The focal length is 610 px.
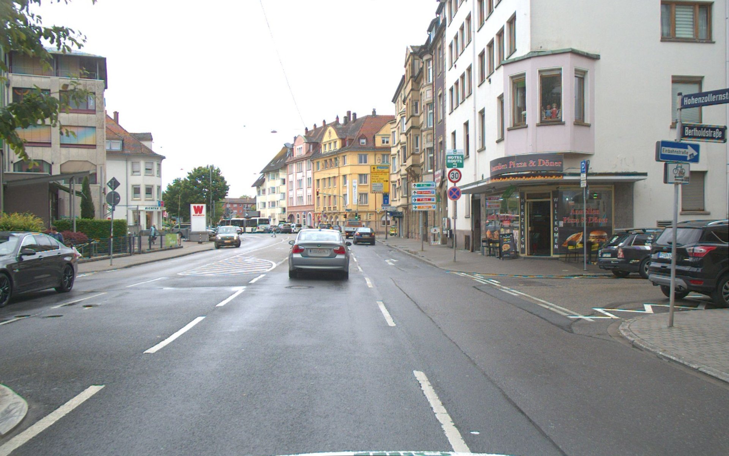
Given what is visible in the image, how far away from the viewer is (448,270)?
21928mm

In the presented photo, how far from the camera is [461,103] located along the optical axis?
36.8 m

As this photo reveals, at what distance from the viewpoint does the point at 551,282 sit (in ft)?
57.5

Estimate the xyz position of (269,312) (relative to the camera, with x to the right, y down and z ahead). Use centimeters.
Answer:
(-173, 144, 1054)

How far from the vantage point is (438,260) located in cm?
2680

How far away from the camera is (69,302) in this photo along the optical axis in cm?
1277

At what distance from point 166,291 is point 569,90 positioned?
53.2 ft

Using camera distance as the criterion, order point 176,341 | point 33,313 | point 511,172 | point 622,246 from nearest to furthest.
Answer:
point 176,341
point 33,313
point 622,246
point 511,172

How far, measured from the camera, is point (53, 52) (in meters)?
4.76

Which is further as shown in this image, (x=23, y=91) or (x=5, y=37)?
(x=23, y=91)

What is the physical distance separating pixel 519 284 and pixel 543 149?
8053 mm

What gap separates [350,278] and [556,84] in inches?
594

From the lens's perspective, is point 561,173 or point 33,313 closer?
point 33,313

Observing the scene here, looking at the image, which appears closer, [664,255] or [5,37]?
[5,37]

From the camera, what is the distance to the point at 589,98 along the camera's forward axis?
23.6 meters

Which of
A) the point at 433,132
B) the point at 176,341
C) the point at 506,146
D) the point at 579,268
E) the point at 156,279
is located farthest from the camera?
the point at 433,132

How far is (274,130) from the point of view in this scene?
4591 centimetres

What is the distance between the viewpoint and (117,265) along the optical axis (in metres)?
25.8

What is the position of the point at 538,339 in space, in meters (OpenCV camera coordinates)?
(2.30, 1.51, 8.42)

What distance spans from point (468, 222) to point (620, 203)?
39.6 feet

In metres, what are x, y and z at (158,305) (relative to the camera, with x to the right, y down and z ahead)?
(-4.08, 1.48, 11.77)

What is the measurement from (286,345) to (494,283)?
33.7 feet

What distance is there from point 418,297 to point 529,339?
15.3 ft
